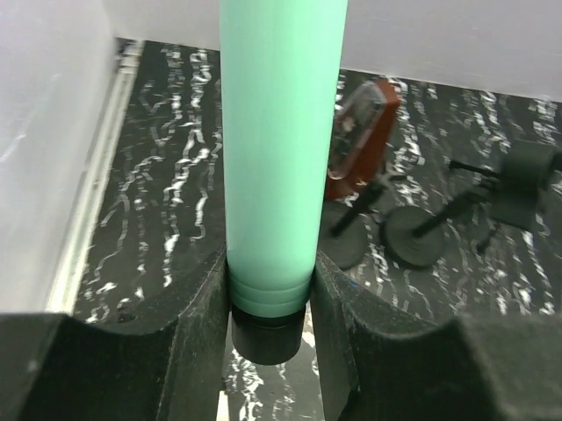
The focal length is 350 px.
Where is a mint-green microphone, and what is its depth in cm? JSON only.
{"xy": [279, 44], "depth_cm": 8.8}
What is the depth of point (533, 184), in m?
0.341
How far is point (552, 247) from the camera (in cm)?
60.2
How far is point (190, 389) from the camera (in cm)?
7.4
